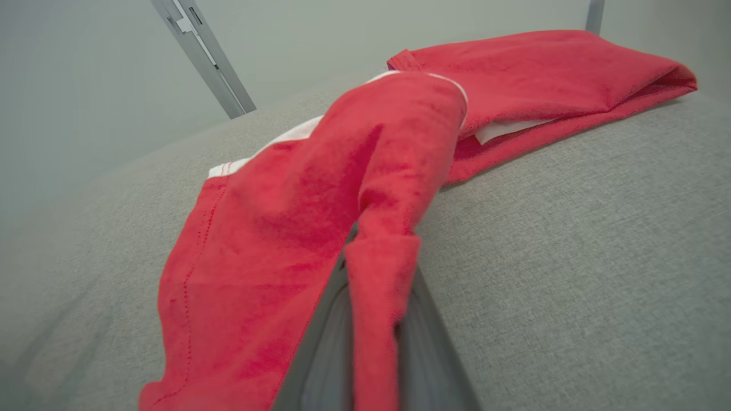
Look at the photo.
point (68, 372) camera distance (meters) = 0.179
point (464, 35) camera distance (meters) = 0.703
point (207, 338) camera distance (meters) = 0.127
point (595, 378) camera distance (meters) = 0.111
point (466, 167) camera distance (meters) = 0.193
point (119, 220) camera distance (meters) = 0.285
